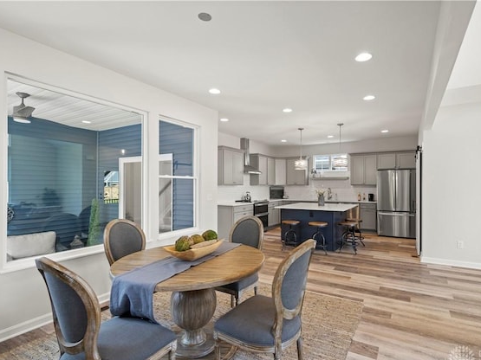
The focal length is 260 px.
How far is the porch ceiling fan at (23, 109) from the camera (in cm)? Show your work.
Edges: (23, 92), (23, 123)
Real span ≈ 29.9 cm
Span in the image = 123 − 92 = 31 px
Distance from the camera = focal length × real span ÷ span in the image = 260 × 29.9 ÷ 31 = 250.8 cm
